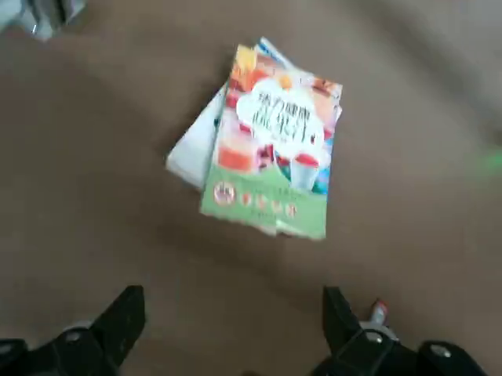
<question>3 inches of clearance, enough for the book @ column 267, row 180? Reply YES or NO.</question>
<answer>NO</answer>
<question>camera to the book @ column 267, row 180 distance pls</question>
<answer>41.5 centimeters</answer>
